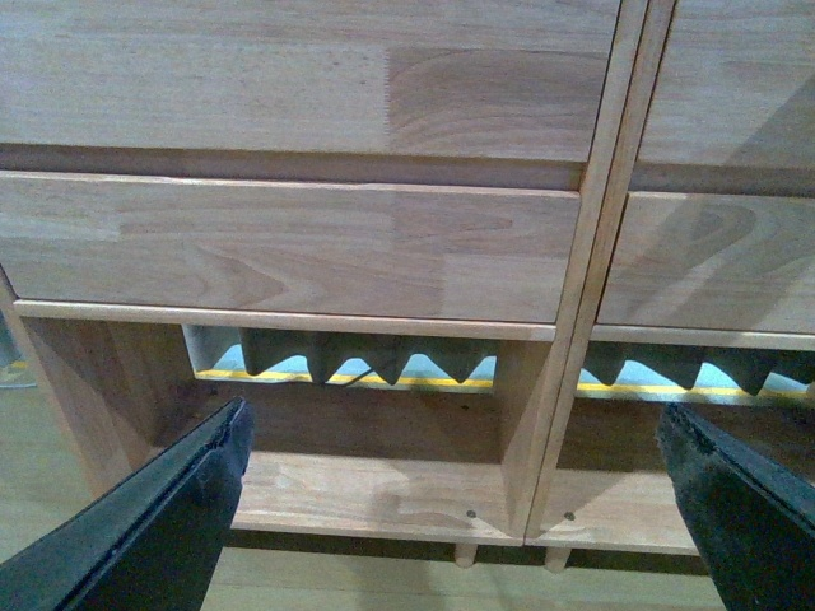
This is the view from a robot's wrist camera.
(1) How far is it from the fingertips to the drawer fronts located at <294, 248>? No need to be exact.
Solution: 38 cm
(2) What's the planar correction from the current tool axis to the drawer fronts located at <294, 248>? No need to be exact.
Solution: 11 cm left and 11 cm down
